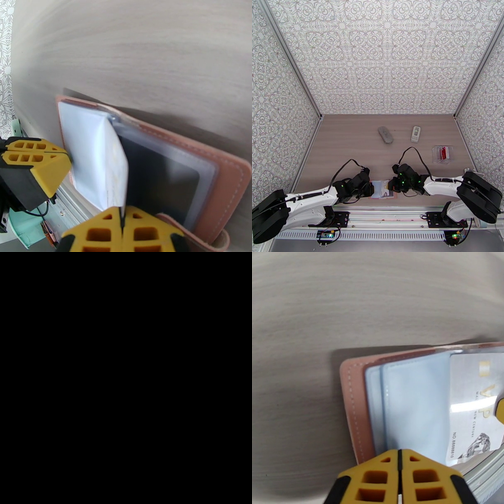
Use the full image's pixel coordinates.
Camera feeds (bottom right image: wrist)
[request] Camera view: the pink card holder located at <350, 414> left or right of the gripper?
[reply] Left.
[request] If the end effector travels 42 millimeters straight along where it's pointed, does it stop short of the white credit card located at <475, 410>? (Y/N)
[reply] N.
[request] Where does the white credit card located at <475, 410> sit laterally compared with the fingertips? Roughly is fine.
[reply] 6 centimeters to the right.
